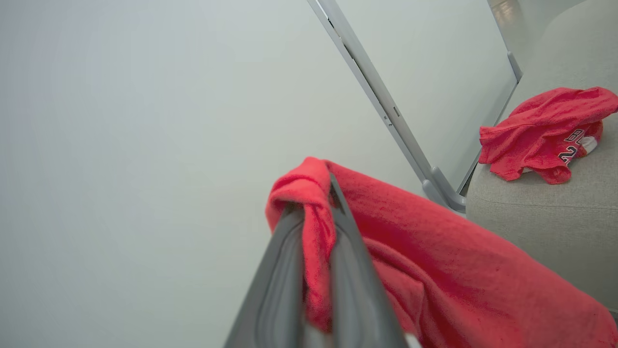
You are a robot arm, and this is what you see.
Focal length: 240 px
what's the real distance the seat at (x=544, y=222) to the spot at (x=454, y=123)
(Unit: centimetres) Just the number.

60.2

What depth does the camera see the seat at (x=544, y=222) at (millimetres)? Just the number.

382

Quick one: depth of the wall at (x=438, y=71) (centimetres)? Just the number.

87.4

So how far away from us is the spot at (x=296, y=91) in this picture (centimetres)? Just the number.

57.7

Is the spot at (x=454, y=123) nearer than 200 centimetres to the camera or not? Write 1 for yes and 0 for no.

1

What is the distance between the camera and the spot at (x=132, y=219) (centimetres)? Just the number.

39.1

